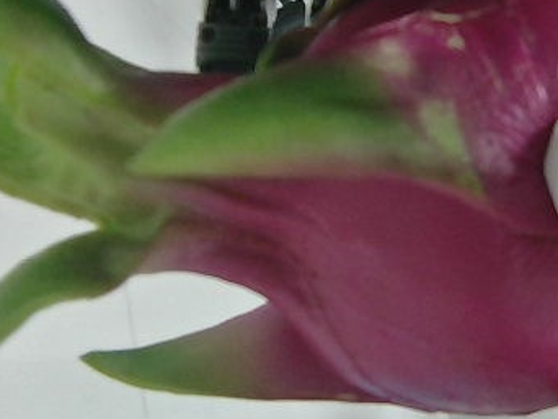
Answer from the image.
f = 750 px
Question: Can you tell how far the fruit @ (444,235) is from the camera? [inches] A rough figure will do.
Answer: 4 in

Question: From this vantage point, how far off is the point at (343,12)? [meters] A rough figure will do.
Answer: 0.11 m

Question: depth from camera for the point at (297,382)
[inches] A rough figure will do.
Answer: 6 in

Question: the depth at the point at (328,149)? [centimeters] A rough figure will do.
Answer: 11 cm

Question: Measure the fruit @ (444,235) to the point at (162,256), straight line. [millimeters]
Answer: 56 mm

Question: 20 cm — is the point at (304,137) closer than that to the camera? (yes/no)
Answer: yes

